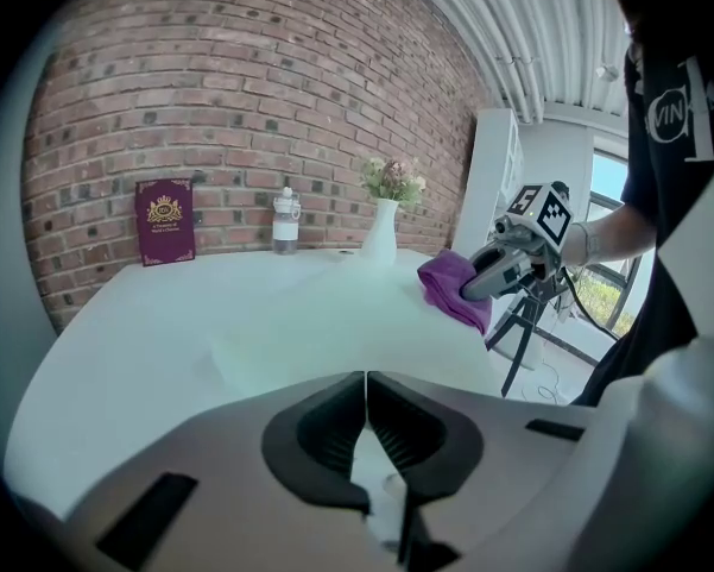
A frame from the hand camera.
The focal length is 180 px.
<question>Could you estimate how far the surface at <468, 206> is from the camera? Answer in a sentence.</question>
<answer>The camera is 1133 millimeters from the surface at <468, 206>.</answer>
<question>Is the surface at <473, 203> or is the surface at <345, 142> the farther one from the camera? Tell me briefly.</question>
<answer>the surface at <473, 203></answer>
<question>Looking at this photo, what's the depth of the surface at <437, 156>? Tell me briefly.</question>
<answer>898 millimeters, roughly.</answer>
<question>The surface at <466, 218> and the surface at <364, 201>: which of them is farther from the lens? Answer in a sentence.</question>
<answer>The surface at <466, 218> is further away.</answer>
